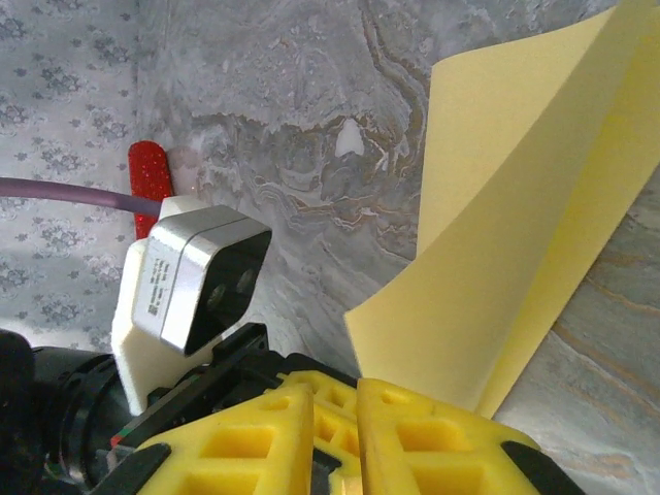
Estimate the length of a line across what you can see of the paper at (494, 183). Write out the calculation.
Physical size ~ 6.6 cm
Edges: (424, 158), (615, 226)
Size in pixels = sqrt((615 - 424)**2 + (226 - 158)**2) = 203 px
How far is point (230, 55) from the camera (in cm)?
30.8
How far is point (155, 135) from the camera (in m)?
0.506
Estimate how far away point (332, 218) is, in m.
0.202
